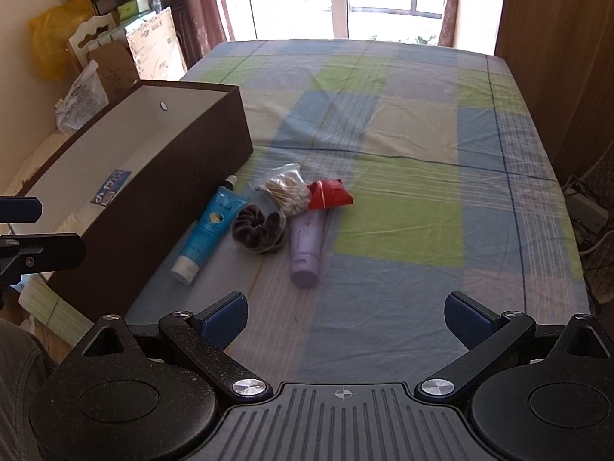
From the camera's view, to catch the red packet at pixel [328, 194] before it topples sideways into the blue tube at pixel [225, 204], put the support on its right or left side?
Left

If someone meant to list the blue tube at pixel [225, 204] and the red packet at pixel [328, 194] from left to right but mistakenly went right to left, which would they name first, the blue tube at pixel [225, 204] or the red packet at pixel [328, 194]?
The red packet

